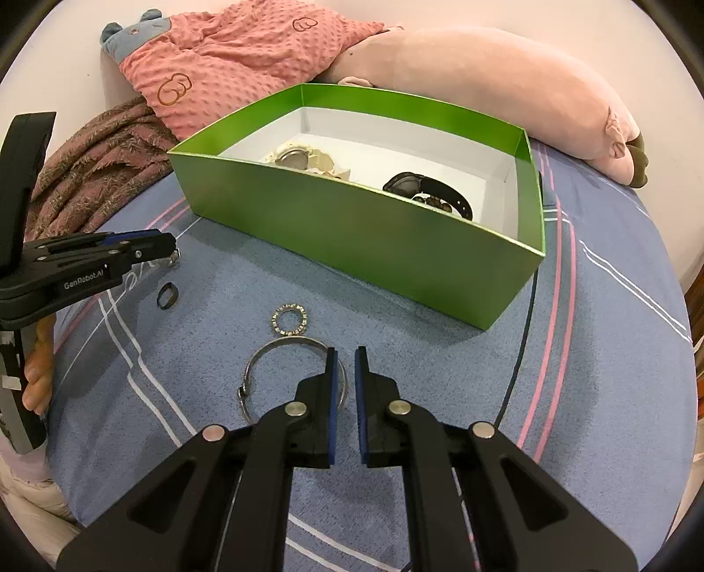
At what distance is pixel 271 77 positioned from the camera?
380 mm

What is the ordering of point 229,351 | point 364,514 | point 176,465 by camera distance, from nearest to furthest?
1. point 176,465
2. point 364,514
3. point 229,351

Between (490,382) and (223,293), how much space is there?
184mm

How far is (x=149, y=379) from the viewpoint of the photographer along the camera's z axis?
5.41 inches

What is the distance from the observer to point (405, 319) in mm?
164

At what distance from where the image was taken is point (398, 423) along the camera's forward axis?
0.072m

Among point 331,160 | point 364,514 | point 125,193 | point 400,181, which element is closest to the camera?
point 364,514

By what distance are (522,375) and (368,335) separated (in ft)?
0.337

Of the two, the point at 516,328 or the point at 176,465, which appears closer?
the point at 176,465

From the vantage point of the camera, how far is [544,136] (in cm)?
33.1

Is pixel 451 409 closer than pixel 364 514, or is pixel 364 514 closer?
pixel 364 514

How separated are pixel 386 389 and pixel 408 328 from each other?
0.074 metres

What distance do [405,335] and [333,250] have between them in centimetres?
6.9

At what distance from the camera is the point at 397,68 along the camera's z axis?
0.372 metres

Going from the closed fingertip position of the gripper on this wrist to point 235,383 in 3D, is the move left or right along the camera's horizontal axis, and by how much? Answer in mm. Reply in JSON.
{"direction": "left", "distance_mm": 66}

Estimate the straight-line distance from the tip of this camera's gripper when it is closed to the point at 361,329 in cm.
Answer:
3.4

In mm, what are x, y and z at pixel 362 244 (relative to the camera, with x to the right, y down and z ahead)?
(9, -25, 153)

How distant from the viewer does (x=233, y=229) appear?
21.3 centimetres

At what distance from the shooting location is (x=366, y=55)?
0.391 m

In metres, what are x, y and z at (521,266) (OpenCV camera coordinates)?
(0.082, -0.010, 0.108)

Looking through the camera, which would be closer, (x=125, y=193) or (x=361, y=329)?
(x=361, y=329)

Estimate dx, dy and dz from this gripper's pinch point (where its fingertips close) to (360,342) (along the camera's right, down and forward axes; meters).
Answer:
(0.006, -0.005, 0.026)

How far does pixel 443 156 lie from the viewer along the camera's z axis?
0.270 m

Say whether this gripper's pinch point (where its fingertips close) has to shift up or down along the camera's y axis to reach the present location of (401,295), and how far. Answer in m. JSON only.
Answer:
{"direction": "up", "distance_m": 0.032}

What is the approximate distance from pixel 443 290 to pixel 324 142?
257 mm

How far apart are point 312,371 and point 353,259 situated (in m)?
0.071

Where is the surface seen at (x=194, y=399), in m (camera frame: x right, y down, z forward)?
(-0.091, 0.067, 0.133)
